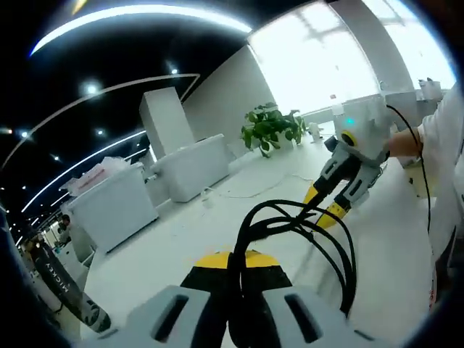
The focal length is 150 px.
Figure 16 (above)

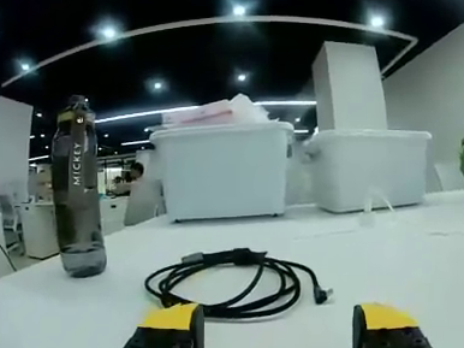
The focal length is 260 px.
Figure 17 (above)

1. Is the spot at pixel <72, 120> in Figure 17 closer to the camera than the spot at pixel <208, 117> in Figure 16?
Yes
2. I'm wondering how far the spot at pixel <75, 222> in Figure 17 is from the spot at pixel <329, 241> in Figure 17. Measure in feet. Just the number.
1.3
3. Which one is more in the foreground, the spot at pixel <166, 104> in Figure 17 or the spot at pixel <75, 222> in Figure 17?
spot at pixel <75, 222> in Figure 17
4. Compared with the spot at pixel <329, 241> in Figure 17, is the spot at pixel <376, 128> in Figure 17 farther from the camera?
Yes
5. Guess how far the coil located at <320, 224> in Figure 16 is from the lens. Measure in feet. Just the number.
0.6
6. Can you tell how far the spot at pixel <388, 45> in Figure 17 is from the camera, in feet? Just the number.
9.5
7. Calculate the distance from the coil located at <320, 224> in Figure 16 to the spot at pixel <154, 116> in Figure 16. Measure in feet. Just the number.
10.3
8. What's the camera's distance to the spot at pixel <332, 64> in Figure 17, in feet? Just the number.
9.2
